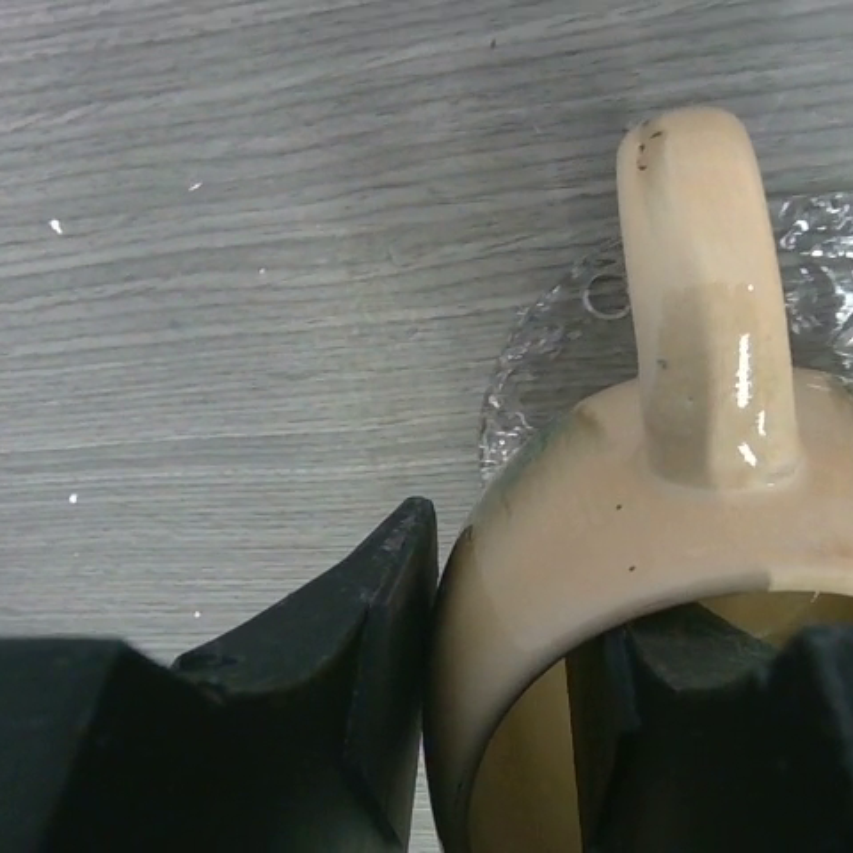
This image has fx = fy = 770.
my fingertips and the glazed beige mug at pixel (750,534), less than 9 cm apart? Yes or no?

yes

